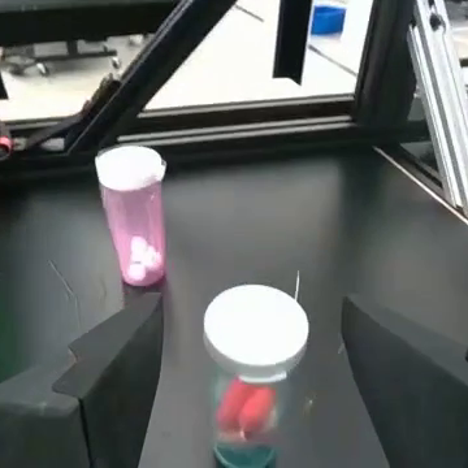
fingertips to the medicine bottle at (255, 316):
3 mm
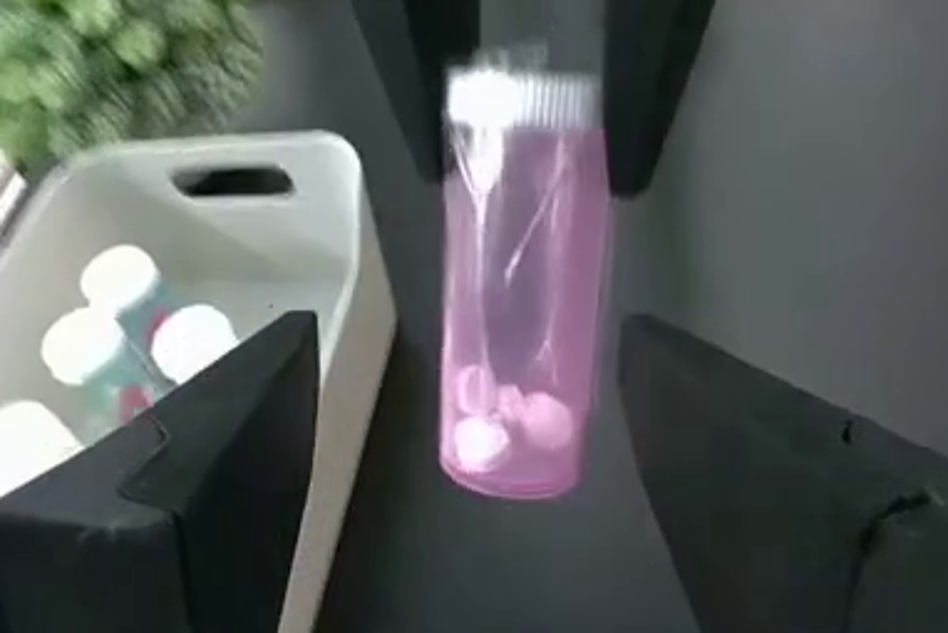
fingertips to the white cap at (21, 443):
211 mm
